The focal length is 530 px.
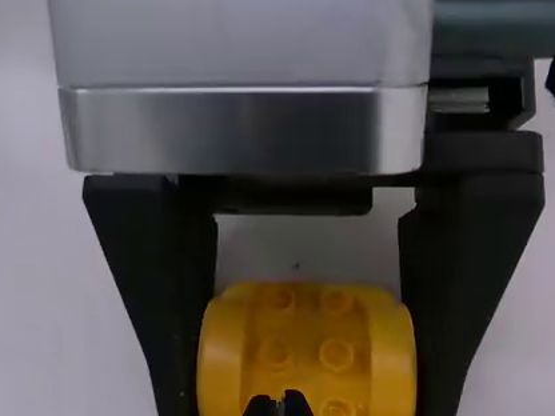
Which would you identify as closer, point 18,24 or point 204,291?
point 204,291

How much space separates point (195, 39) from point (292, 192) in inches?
3.25

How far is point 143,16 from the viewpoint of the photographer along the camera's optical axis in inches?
3.06

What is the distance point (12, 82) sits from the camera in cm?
25.8

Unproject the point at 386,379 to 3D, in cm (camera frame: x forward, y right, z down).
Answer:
(12.6, 2.6, 4.2)

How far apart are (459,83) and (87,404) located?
13.7 centimetres

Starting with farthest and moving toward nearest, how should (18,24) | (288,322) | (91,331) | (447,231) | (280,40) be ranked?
(18,24) > (91,331) > (288,322) > (447,231) > (280,40)

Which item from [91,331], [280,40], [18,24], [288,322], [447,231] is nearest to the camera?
[280,40]

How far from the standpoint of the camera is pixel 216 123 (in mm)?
78

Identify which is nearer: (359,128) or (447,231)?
(359,128)

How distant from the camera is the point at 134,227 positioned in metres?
0.12

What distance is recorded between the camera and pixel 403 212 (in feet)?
0.65

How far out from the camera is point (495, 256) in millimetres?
114

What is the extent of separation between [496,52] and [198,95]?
58 millimetres

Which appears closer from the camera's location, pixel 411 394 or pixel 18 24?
pixel 411 394

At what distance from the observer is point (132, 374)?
161 mm

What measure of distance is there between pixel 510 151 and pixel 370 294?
0.05 metres

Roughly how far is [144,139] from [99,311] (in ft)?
0.37

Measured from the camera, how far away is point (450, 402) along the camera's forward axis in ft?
0.41

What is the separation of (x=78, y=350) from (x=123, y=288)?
62mm

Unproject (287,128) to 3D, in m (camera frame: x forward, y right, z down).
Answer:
(0.079, 0.001, -0.012)

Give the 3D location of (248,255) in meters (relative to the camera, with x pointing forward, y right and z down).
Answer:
(0.189, -0.010, 0.017)

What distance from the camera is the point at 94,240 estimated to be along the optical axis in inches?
7.68
